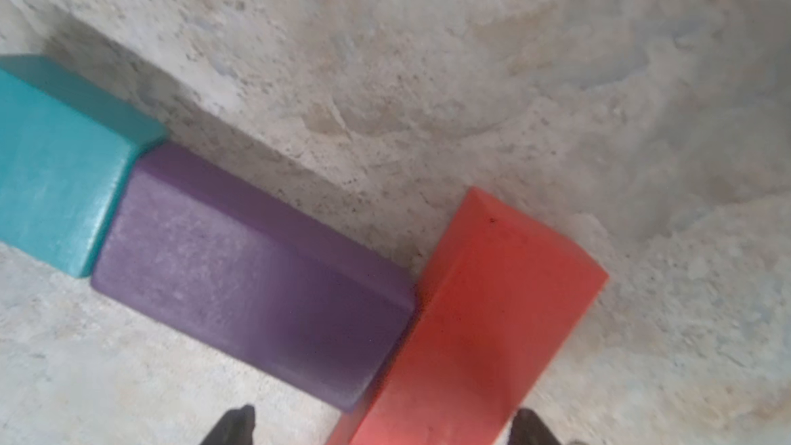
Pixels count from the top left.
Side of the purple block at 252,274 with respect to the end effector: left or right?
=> Left.
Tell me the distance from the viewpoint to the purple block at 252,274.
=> 91 mm.
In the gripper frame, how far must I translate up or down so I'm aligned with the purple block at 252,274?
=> 29 mm up.
